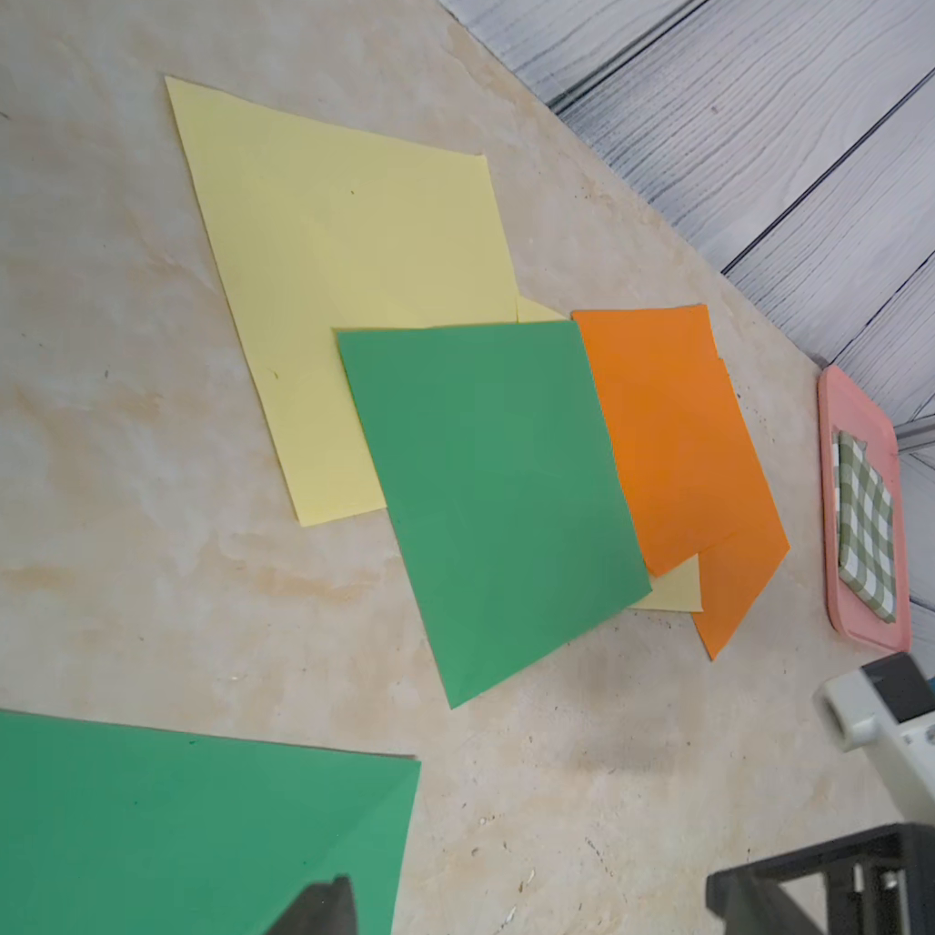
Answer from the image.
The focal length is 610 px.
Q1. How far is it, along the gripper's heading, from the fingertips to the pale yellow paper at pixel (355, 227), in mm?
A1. 300 millimeters forward.

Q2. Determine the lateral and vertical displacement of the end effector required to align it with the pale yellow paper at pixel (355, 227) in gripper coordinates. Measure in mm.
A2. To line the gripper up with the pale yellow paper at pixel (355, 227) in its own frame, it should move 89 millimeters left and 85 millimeters up.

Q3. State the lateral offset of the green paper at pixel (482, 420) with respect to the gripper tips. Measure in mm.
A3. Roughly 24 millimeters left for the green paper at pixel (482, 420).

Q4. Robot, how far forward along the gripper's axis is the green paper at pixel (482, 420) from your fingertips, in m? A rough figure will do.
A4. Roughly 0.30 meters ahead of the tips.

